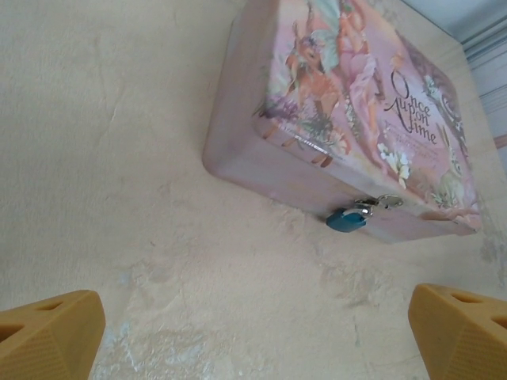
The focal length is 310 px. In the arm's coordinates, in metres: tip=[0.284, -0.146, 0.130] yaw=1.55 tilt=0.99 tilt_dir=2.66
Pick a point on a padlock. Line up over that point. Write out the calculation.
Padlock: at (346, 221)
Spot straight below the gripper: (144, 310)
Gap right in the image ≈ 0.140 m
Gap up in the image ≈ 0.068 m
Image right, in the arm's axes = (cos(yaw), sin(yaw)) = (cos(1.55), sin(1.55)) = (0.021, 1.000)
Image up, in the arm's axes = (-sin(yaw), cos(yaw)) = (-1.000, 0.021)
Move = gap right × image right + gap up × image up = 0.140 × (0.021, 1.000) + 0.068 × (-1.000, 0.021) = (-0.065, 0.141) m
Target = tip + move = (0.284, -0.146) + (-0.065, 0.141) = (0.219, -0.005) m
Length of the move = √((-0.065)² + 0.141²) = 0.155 m
Lined up already (within 0.02 m)? 0.155 ≥ 0.02, so no
